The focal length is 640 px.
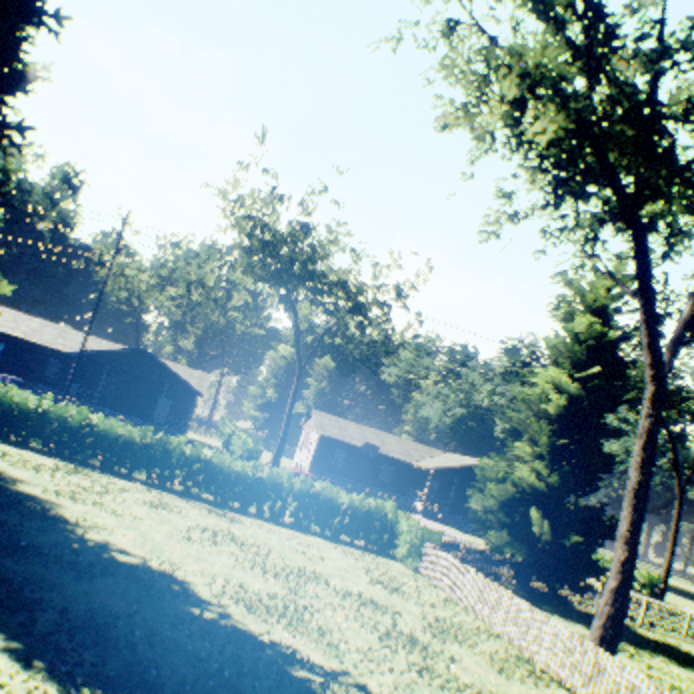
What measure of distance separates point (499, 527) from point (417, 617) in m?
13.0

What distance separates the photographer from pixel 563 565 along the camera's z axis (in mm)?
30612

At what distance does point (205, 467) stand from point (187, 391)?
30216 mm

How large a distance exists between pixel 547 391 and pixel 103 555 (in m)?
23.1

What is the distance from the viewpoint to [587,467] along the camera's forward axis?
30.5 metres

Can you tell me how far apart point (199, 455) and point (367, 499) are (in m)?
7.82

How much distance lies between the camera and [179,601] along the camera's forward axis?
12.6 m

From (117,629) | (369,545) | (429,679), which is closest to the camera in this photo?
(117,629)

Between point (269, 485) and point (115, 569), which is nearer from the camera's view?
point (115, 569)

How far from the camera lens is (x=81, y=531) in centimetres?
1536

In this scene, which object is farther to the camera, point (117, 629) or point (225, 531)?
point (225, 531)

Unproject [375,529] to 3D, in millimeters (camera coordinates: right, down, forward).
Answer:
(1180, 8317, 28677)

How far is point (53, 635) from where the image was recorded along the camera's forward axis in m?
9.08

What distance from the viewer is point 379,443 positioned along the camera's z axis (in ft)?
212

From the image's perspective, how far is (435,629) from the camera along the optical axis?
57.8ft

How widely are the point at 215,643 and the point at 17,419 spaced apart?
61.6 ft

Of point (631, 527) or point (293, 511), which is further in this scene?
point (293, 511)

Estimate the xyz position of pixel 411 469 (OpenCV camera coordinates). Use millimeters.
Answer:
(6165, 12422, 64025)

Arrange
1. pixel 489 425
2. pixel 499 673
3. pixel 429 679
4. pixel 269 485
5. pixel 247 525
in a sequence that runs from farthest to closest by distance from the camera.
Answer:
pixel 489 425, pixel 269 485, pixel 247 525, pixel 499 673, pixel 429 679

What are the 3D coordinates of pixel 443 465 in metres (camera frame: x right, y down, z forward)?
(8.70, 11.21, 59.92)

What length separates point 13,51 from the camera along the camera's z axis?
1898cm

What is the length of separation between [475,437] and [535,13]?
64.8 meters

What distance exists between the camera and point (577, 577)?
28.6 meters
